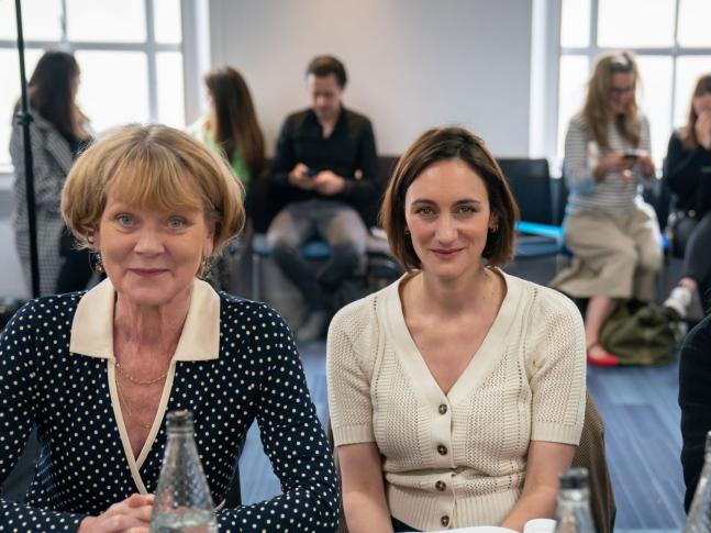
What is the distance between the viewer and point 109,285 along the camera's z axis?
1.75m

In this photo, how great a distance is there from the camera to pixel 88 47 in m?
5.94

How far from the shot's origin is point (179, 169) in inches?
63.1

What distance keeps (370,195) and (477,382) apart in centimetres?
344

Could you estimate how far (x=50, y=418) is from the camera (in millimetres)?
1687

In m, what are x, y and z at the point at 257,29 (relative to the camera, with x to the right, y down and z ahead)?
(-0.53, -1.30, 5.51)

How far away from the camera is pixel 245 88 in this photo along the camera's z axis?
5.19 meters

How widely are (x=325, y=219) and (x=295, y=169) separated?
0.32 meters

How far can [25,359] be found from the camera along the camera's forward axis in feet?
5.40

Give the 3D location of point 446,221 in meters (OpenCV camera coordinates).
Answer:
(0.18, -0.09, 1.91)

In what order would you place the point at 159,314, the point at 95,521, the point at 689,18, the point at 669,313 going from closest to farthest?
the point at 95,521 < the point at 159,314 < the point at 669,313 < the point at 689,18

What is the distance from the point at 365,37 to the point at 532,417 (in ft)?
13.0

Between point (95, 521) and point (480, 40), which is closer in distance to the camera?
point (95, 521)

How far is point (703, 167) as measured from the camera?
478cm

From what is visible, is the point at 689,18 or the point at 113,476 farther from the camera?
the point at 689,18

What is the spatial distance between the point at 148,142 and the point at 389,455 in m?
0.75

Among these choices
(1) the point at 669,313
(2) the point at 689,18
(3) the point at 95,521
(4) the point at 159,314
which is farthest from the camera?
(2) the point at 689,18

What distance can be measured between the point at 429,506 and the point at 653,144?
453cm

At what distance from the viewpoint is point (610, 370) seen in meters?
4.68

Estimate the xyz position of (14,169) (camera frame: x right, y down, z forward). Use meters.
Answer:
(-1.64, -0.47, 4.98)

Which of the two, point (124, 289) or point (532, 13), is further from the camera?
point (532, 13)

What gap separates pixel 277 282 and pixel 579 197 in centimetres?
179

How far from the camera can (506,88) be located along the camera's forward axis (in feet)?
18.1
